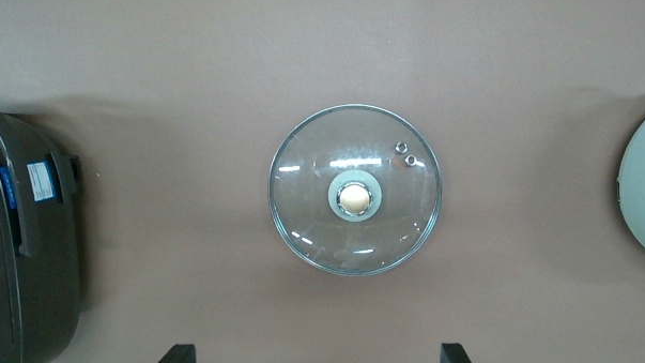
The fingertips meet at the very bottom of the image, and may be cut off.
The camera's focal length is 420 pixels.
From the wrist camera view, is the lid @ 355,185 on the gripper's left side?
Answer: no
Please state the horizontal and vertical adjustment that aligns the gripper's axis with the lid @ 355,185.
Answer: right: 2.2 centimeters, up: 4.4 centimeters
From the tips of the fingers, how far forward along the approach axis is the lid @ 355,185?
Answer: 35.9 centimeters
